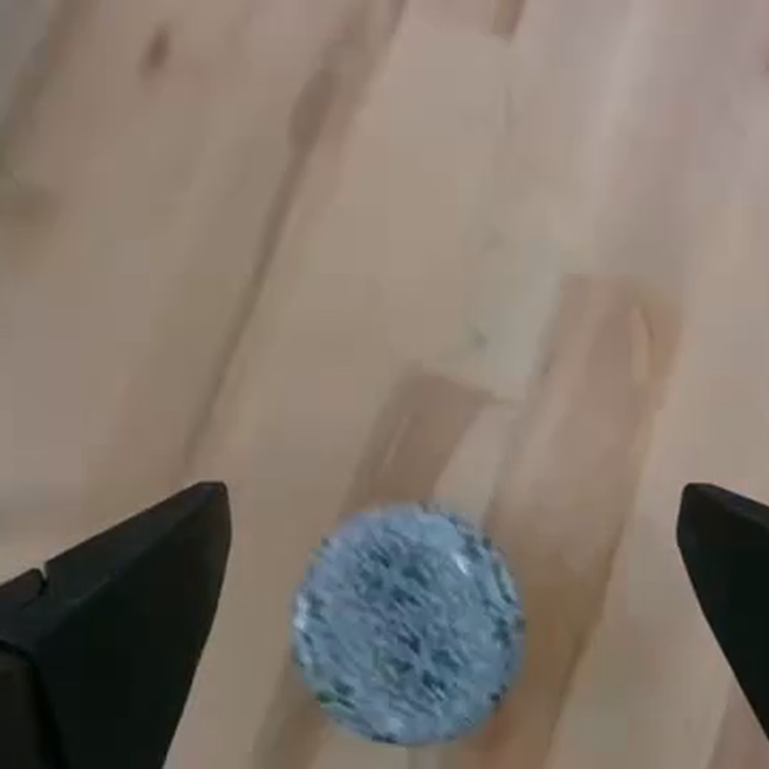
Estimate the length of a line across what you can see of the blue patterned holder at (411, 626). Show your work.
Real size ≈ 6.3 cm
Edge pixels: (293, 625), (524, 625)
Apparent size = 524 - 293 = 231 px
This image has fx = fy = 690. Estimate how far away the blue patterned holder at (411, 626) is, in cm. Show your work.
Depth = focal length · real size / apparent size = 690 · 6.3 / 231 = 18.8 cm
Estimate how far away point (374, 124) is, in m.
0.253
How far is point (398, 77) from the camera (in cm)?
25.6
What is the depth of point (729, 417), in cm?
22.9
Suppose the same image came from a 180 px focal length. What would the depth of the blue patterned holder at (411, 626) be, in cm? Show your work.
Depth = focal length · real size / apparent size = 180 · 6.3 / 231 = 4.9 cm
